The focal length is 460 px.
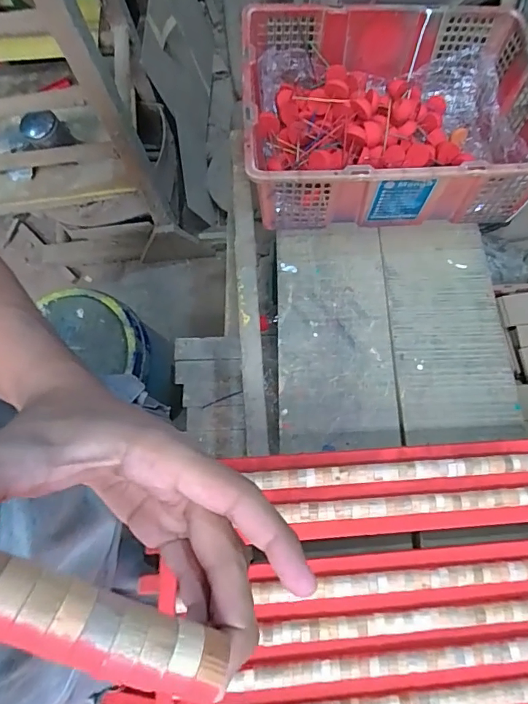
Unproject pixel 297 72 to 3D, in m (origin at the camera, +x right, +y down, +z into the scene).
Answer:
(0.062, -0.527, 0.818)

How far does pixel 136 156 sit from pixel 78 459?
39.65 inches

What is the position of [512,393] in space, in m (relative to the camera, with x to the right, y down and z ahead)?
(0.378, 0.061, 0.681)

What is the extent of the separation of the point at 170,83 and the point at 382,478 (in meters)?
1.272

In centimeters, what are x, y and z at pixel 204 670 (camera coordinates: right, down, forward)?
(-2.0, 11.1, 17.6)

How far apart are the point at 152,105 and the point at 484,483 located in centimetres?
123.4

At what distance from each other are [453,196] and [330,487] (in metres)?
0.484

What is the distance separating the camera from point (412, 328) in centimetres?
71.7

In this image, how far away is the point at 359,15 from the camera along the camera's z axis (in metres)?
0.722

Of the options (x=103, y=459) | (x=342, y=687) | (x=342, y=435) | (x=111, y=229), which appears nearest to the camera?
(x=103, y=459)

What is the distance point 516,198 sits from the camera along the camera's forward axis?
2.326 feet

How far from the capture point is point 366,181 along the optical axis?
24.25 inches

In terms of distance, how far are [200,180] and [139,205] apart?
395 mm

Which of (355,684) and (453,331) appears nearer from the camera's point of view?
(355,684)

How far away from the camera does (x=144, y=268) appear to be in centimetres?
144.8

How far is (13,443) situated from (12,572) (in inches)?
1.97

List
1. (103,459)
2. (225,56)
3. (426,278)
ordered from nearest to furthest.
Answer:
1. (103,459)
2. (426,278)
3. (225,56)

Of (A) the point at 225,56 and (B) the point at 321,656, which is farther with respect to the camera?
(A) the point at 225,56

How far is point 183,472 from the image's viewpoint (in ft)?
0.636

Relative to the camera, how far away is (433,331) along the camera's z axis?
2.341 ft

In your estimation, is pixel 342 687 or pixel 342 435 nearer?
pixel 342 687

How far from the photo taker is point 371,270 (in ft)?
2.460

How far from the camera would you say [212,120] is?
1.647 meters
